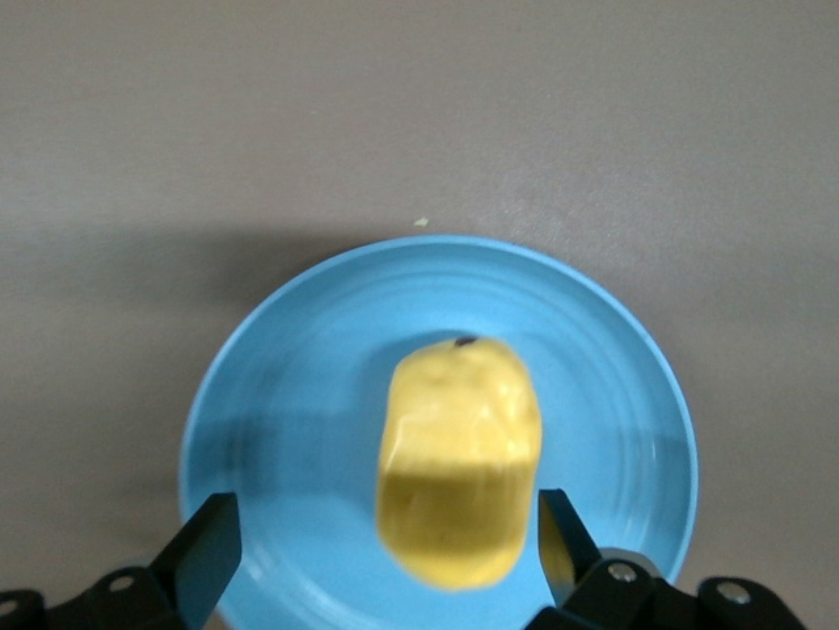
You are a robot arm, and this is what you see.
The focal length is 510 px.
In reality, the potato is 54 mm wide.
The overall length of the potato works out to 89 mm.
The range from the camera to the potato is 167 mm.
